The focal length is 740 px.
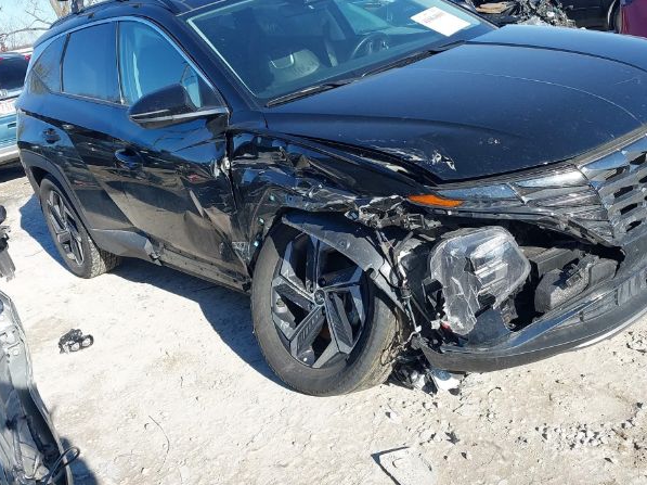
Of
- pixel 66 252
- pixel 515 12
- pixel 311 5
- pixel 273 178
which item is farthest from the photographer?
pixel 515 12

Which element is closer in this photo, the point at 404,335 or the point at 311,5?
the point at 404,335

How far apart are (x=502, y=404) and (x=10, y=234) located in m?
5.85

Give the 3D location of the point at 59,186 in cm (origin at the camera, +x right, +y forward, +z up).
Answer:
(-186, 530, 40)

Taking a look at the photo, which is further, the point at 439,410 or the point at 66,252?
the point at 66,252

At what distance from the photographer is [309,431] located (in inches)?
125

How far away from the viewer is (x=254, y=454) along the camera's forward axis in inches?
124

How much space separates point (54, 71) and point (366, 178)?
3317 mm

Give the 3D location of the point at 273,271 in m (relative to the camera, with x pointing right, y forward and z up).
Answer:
(-0.22, 3.26, -0.13)

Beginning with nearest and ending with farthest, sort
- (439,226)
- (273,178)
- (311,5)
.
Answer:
(439,226) < (273,178) < (311,5)

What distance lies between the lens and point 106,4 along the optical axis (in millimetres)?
4527

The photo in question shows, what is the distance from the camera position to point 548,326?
2.51 metres

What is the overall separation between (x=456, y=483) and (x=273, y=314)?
1.09 meters

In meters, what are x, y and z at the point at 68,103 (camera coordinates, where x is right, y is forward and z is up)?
(-1.62, 4.76, 0.88)

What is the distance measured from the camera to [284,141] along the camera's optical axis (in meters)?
2.99

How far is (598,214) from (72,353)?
3.28 m

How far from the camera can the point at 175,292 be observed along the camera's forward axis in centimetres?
504

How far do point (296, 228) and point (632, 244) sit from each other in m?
1.30

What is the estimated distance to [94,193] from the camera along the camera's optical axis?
470cm

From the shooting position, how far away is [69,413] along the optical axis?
3.83 m

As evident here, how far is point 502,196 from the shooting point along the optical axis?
2427mm

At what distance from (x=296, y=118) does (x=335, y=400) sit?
126 centimetres

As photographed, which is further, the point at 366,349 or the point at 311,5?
the point at 311,5
